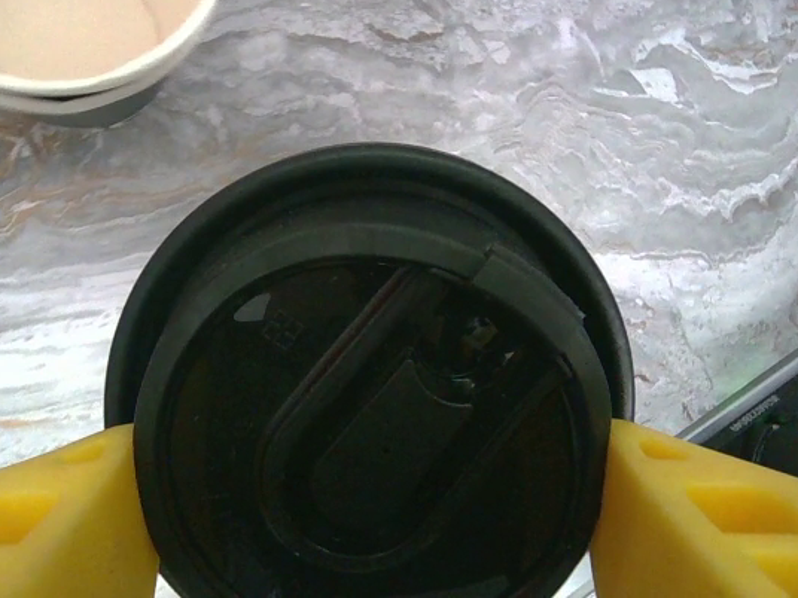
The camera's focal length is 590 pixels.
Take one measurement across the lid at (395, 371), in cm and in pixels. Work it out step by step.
Real span ≈ 8.4 cm
Edges: (109, 371), (629, 371)
Apparent span = 629 - 109 = 520 px
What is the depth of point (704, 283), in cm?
35.9
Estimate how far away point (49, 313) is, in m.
0.237
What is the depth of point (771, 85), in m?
0.378
